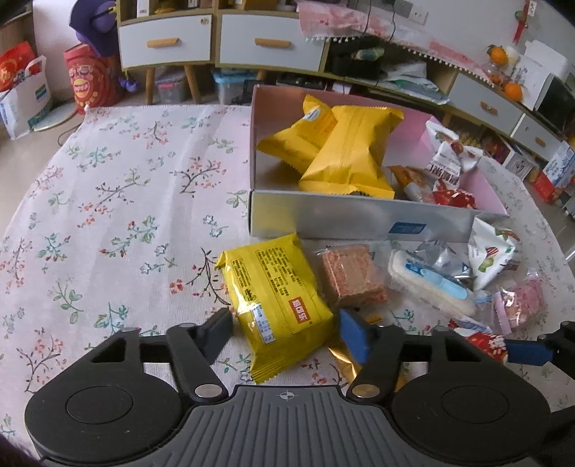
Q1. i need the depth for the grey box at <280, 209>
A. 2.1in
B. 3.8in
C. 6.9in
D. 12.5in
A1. C

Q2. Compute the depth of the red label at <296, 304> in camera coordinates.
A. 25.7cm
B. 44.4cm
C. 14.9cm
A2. C

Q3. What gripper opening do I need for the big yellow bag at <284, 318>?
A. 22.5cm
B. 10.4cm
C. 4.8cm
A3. C

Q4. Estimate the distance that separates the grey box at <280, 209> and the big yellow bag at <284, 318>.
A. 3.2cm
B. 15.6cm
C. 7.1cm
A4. C

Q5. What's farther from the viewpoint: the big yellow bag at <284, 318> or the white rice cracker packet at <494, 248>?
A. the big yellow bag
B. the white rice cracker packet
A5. B

